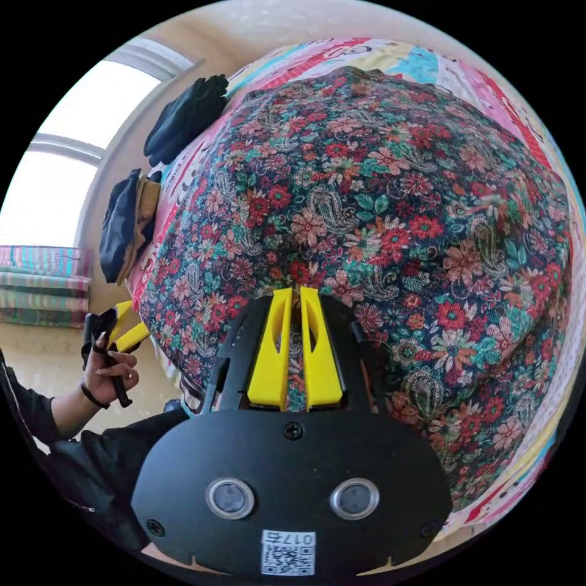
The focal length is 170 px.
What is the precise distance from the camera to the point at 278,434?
0.043 metres

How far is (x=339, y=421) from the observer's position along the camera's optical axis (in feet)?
0.152

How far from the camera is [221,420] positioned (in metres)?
0.046

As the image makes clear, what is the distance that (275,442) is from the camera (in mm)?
41

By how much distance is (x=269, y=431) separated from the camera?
44mm

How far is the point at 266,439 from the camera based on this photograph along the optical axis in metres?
0.042

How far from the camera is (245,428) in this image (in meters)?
0.044

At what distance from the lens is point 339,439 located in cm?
4.1

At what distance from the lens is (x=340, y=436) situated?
0.042 meters

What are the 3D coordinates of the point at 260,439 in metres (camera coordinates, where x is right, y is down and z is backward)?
(-0.010, 0.043, -0.042)
